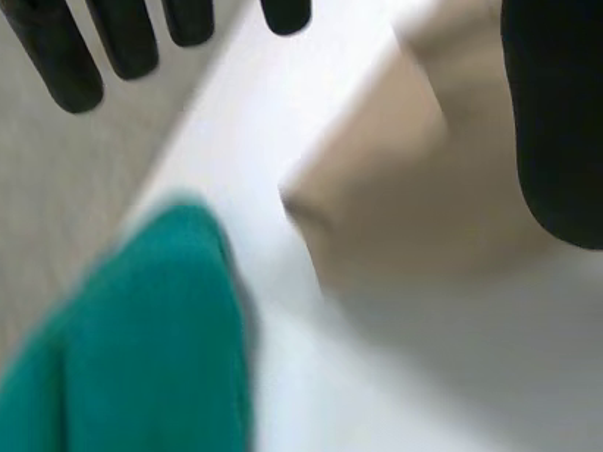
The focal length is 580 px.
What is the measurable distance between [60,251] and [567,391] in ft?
1.70

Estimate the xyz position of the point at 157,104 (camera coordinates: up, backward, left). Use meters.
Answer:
(0.132, -0.611, 0.156)

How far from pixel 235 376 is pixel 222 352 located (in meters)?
0.01

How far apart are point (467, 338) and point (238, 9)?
1.779 feet

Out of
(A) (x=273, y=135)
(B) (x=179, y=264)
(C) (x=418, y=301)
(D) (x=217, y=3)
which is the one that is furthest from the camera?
(D) (x=217, y=3)

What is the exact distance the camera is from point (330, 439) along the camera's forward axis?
0.23 meters

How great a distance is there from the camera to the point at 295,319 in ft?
0.93

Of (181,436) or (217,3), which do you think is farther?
(217,3)

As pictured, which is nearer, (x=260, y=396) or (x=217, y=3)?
(x=260, y=396)

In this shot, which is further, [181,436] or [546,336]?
[181,436]

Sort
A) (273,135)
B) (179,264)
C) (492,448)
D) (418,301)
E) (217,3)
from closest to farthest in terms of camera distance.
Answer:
(492,448)
(418,301)
(179,264)
(273,135)
(217,3)

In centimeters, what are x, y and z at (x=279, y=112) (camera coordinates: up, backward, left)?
(8.3, -41.5, 1.6)

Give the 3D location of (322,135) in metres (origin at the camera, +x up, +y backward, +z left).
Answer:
(0.055, -0.349, -0.012)

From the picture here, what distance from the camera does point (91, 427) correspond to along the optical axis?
23.0 cm

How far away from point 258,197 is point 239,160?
2.58 inches

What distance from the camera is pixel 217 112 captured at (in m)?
0.53

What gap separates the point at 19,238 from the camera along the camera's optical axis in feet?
1.82

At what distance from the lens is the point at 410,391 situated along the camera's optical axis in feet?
0.70

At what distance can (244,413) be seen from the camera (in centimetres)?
26.4

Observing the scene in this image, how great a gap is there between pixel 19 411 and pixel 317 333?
128mm

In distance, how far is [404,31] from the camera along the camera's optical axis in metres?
0.33

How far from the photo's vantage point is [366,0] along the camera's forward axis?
393 mm

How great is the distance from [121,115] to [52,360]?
38.8cm
